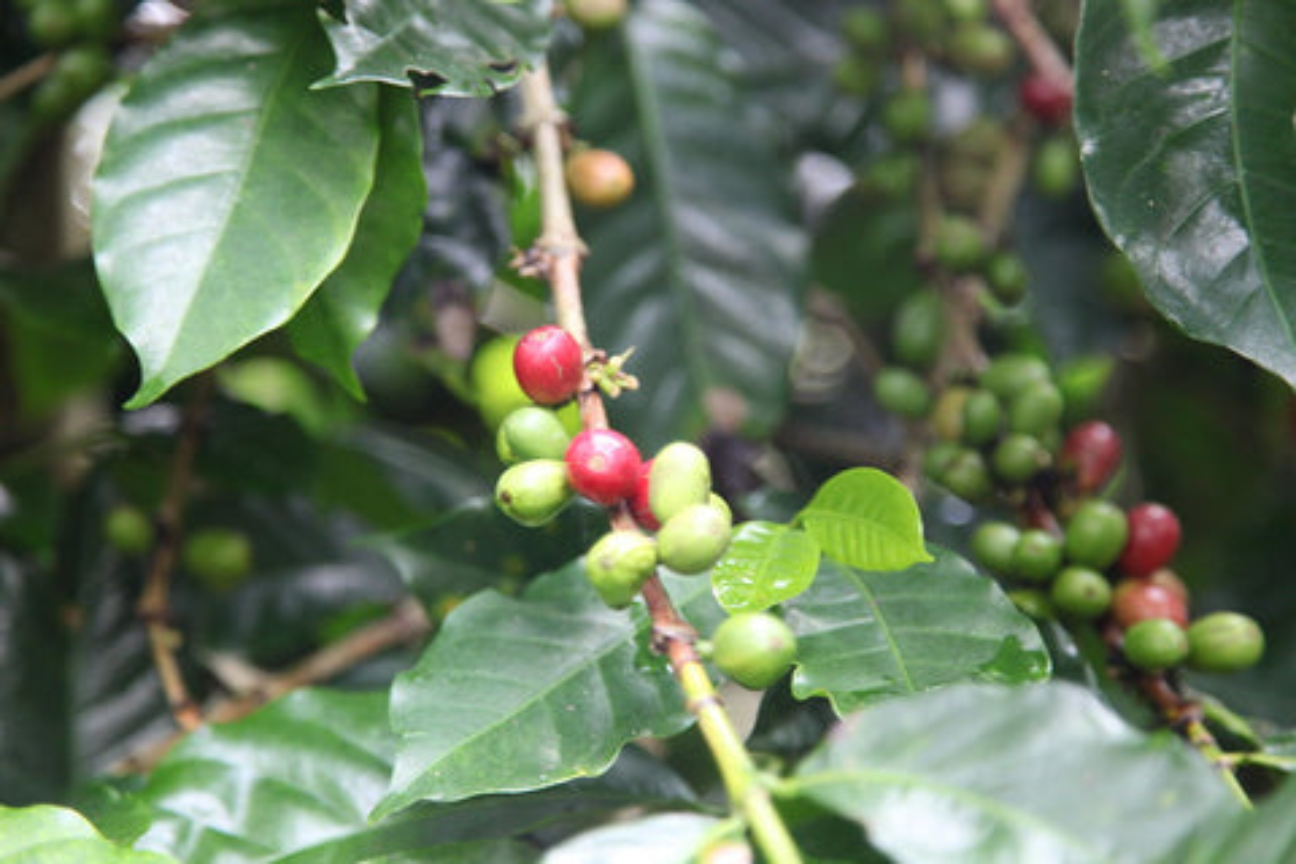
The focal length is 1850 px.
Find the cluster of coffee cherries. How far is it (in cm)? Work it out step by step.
Pixel: (633, 487)
Opposite edges: (514, 349), (784, 673)
Size in pixels = sqrt((784 - 514)^2 + (673 - 349)^2) = 422 px
Actual size: about 7.4 cm
Depth = focal length * actual size / size in pixels = 1850 * 7.4 / 422 = 32.4 cm
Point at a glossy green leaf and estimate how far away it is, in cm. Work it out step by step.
Pixel: (527, 695)
Opposite edges: (398, 751), (646, 649)
Size in pixels = sqrt((646 - 398)^2 + (751 - 649)^2) = 268 px
Actual size: about 4.9 cm
Depth = focal length * actual size / size in pixels = 1850 * 4.9 / 268 = 33.8 cm
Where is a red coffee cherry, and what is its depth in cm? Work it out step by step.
Pixel: (549, 365)
Opposite edges: (541, 328), (557, 403)
Size in pixels = sqrt((557 - 541)^2 + (403 - 328)^2) = 77 px
Actual size: about 1.4 cm
Depth = focal length * actual size / size in pixels = 1850 * 1.4 / 77 = 33.6 cm
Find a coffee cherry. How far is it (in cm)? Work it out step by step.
Pixel: (754, 649)
Opposite edges: (711, 643), (795, 654)
Size in pixels = sqrt((795 - 711)^2 + (654 - 643)^2) = 85 px
Actual size: about 1.4 cm
Depth = focal length * actual size / size in pixels = 1850 * 1.4 / 85 = 30.5 cm
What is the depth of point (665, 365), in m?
0.508
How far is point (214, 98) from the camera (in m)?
0.369
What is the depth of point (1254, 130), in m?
0.358
